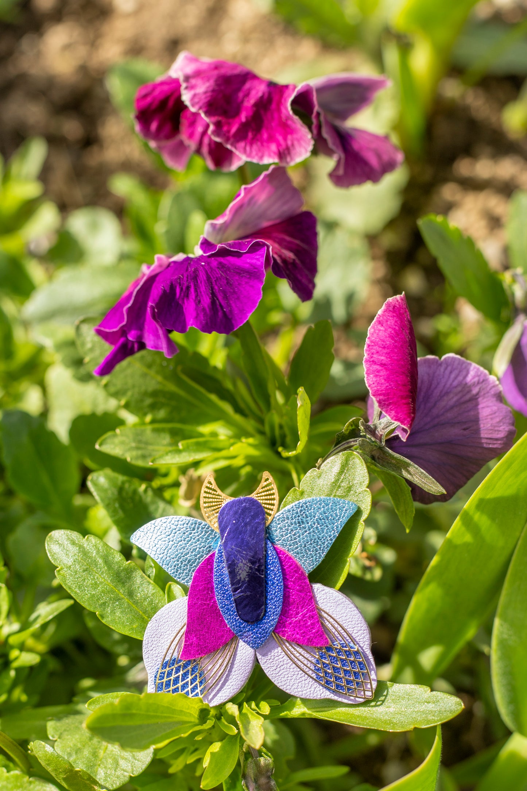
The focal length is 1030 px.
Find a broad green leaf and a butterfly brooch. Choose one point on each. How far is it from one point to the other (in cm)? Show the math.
Broad green leaf: at (380, 708), depth: about 22.0 cm
Butterfly brooch: at (254, 600), depth: about 22.5 cm
Difference across the image: about 3.5 cm
Depth difference = 22.5 - 22.0 = 0.5 cm
Straight-line distance = sqrt(difference across the image^2 + depth difference^2) = sqrt(3.5^2 + 0.5^2) = 3.5 cm
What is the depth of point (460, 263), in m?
0.288
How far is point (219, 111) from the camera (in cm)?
25.7
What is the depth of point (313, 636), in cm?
22.2
